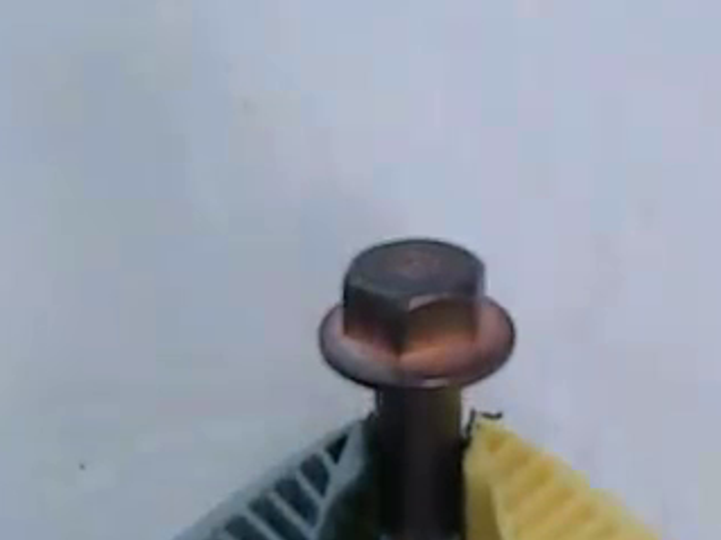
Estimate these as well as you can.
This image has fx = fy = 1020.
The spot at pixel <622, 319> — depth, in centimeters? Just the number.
15.6
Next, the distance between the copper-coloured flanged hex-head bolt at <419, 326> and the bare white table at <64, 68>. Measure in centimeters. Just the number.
10.0
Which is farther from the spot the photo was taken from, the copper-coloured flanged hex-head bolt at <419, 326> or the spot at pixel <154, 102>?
spot at pixel <154, 102>
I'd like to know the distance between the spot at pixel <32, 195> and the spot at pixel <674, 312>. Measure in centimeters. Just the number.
10.7
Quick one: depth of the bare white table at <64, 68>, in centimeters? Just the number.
17.9
